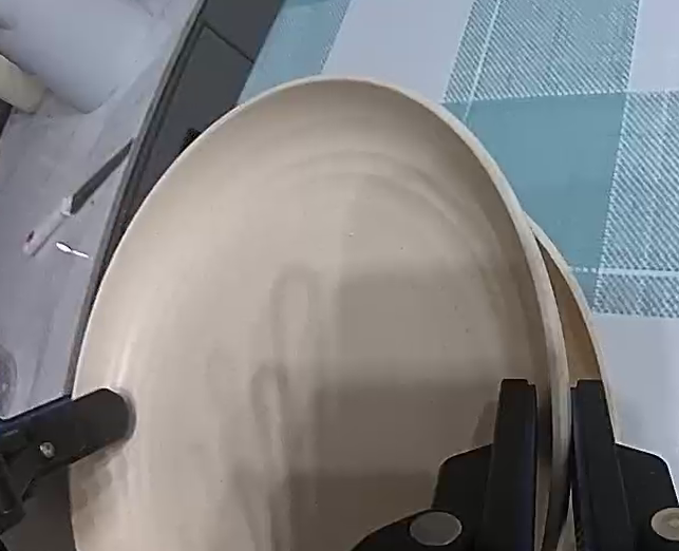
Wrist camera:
Camera distance of the spot at pixel (x=344, y=388)?
A) 17 centimeters
B) 9 centimeters
Answer: A
the depth at the spot at pixel (x=289, y=502)?
A) 18 centimeters
B) 12 centimeters
Answer: A
Give me the range from the camera to the spot at pixel (x=453, y=135).
A) 7 centimeters
B) 31 centimeters
C) 14 centimeters
Answer: C
